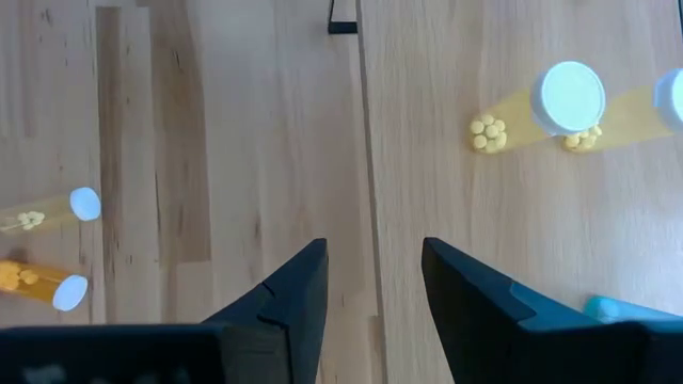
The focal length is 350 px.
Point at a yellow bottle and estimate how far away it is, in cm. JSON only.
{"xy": [644, 112], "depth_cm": 14.2}
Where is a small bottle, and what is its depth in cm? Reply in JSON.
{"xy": [558, 108], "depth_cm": 12.5}
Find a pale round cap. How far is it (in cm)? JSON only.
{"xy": [69, 293], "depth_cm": 26.5}
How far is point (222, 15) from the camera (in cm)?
30.9
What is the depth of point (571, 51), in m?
0.19
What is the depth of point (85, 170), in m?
0.29
